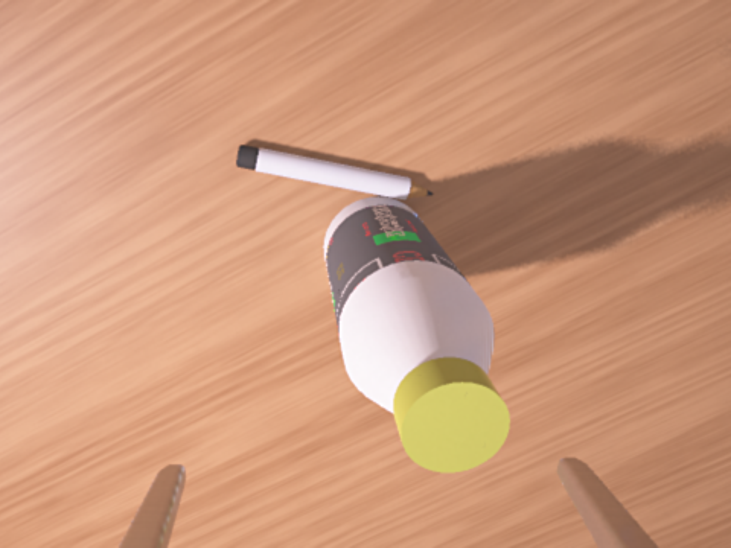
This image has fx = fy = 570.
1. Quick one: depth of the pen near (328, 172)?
Seen from the camera, the pen near (328, 172) lies at a depth of 0.263 metres.
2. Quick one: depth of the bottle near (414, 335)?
Seen from the camera, the bottle near (414, 335) lies at a depth of 0.173 metres.
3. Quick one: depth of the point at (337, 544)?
Seen from the camera, the point at (337, 544) lies at a depth of 0.367 metres.
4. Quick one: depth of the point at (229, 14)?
Seen from the camera, the point at (229, 14) lies at a depth of 0.242 metres.
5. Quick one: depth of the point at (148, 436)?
Seen from the camera, the point at (148, 436) lies at a depth of 0.318 metres.
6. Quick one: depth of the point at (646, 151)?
Seen from the camera, the point at (646, 151) lies at a depth of 0.292 metres.
